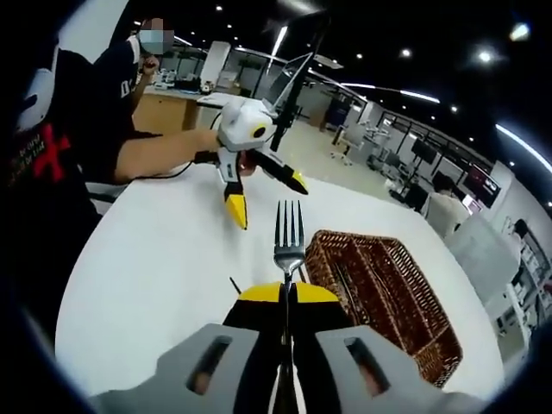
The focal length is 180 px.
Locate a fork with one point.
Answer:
(287, 237)

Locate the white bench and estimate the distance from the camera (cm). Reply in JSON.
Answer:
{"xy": [155, 267], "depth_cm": 18.6}

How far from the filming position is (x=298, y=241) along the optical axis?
0.13 metres

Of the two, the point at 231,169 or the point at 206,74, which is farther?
the point at 206,74

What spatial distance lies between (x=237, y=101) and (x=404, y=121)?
6.40 meters

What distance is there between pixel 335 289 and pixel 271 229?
16.9 centimetres

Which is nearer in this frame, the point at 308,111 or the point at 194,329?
the point at 194,329

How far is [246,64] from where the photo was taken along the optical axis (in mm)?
4456

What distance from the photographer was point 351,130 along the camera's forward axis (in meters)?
3.99

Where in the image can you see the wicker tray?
(388, 303)

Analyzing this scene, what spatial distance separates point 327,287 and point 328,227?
0.662 feet

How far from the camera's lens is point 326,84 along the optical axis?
4.87 meters

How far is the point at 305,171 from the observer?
280.9 centimetres

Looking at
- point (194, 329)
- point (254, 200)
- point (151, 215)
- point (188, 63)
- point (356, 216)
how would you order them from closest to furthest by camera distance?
1. point (194, 329)
2. point (151, 215)
3. point (254, 200)
4. point (356, 216)
5. point (188, 63)

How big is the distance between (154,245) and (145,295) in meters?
0.08

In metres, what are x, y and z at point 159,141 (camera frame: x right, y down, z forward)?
(-0.253, -0.121, 0.290)

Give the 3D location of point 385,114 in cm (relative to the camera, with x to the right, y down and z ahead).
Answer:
(341.7, -295.9, 504.4)

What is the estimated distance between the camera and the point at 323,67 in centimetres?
460.7

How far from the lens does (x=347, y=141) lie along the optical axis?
13.191 ft

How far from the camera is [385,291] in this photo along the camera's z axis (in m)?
0.28
